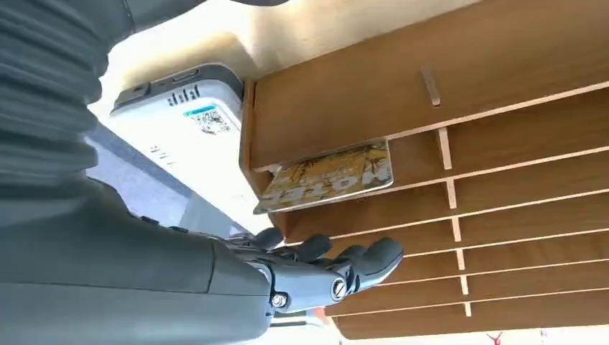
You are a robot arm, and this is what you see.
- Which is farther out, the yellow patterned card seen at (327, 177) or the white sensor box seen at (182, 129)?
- the white sensor box
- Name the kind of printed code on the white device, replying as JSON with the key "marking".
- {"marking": "QR code"}
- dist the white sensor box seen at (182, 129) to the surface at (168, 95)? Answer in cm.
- about 2.4 centimetres
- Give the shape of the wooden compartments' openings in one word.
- Rectangular
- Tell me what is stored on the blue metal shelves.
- The shelves are brown, not blue metal.
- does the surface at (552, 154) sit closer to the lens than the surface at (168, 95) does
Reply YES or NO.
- YES
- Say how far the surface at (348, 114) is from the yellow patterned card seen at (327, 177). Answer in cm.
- about 4.0 centimetres
